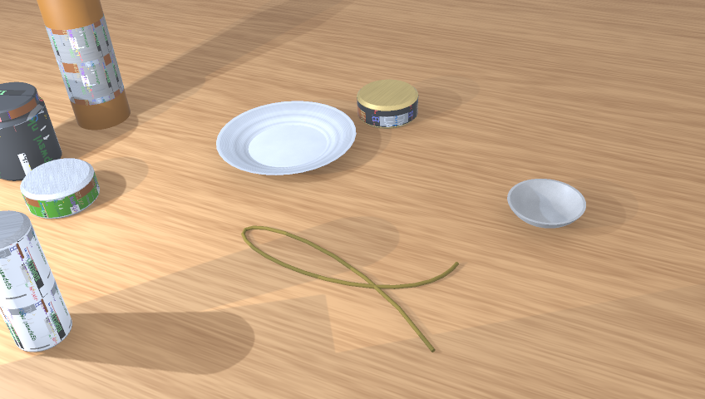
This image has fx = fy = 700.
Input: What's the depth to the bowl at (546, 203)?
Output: 79 cm
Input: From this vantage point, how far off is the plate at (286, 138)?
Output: 94 cm
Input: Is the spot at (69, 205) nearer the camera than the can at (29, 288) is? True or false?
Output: False
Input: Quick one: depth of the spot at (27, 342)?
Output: 64 cm
